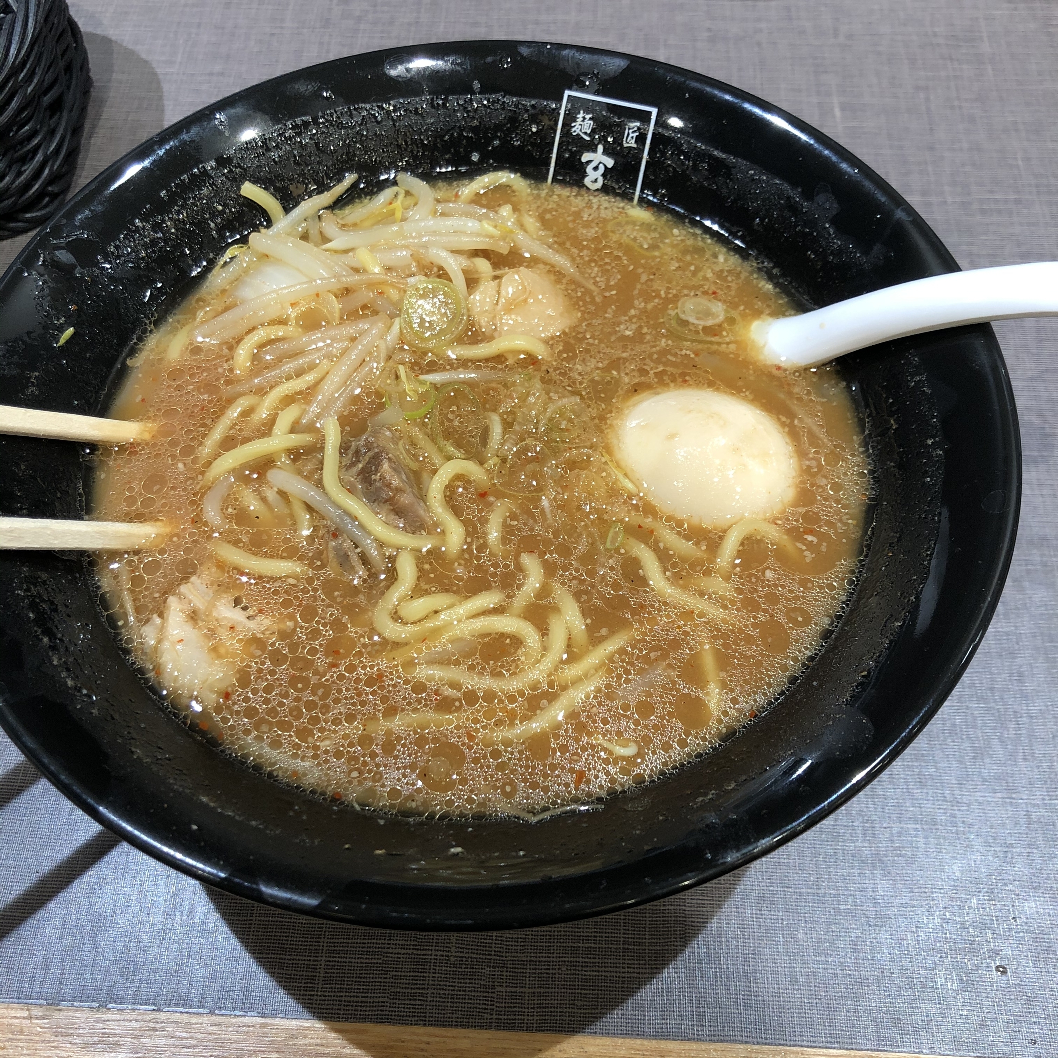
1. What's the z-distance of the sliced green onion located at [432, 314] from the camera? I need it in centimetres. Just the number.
23.0
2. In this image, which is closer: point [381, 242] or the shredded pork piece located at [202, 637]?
shredded pork piece located at [202, 637]
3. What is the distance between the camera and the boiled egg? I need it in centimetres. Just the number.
20.9
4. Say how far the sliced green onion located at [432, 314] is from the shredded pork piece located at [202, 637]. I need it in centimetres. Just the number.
9.3
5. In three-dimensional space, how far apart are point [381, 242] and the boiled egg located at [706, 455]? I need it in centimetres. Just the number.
9.8
